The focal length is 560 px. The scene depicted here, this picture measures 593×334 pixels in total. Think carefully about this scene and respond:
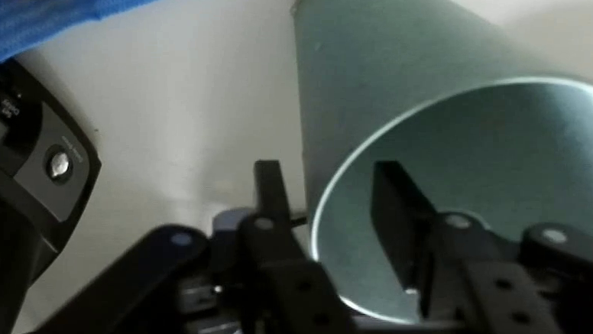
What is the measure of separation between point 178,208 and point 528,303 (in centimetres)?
23.5

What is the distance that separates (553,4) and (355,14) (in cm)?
12.4

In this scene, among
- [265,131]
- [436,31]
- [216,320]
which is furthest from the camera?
[265,131]

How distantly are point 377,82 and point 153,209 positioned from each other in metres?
0.194

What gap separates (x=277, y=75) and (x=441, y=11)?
10.5cm

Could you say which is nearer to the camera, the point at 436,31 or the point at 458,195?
the point at 436,31

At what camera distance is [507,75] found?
0.130 m

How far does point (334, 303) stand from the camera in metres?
0.096

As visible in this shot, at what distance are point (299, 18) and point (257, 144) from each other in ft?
0.252

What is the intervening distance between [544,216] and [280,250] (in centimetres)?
10.0

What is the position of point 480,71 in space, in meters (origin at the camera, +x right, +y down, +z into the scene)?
(0.042, -0.022, 0.134)

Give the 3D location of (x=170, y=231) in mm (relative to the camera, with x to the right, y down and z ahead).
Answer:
(-27, 14, 119)

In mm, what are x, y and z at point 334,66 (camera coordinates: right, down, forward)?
(11, -31, 175)

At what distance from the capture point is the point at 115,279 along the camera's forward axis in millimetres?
104

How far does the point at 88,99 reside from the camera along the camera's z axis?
258mm

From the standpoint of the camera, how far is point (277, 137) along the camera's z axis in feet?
0.952

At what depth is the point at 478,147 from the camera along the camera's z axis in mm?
208

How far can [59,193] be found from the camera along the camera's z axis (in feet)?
0.799

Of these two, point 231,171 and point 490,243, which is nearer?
point 490,243

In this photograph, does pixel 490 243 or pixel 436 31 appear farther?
pixel 436 31

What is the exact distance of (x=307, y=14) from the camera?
0.741 ft

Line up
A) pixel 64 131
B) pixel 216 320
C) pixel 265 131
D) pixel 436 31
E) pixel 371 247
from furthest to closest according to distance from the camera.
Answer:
1. pixel 265 131
2. pixel 64 131
3. pixel 371 247
4. pixel 436 31
5. pixel 216 320

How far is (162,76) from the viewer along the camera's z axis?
0.845 ft
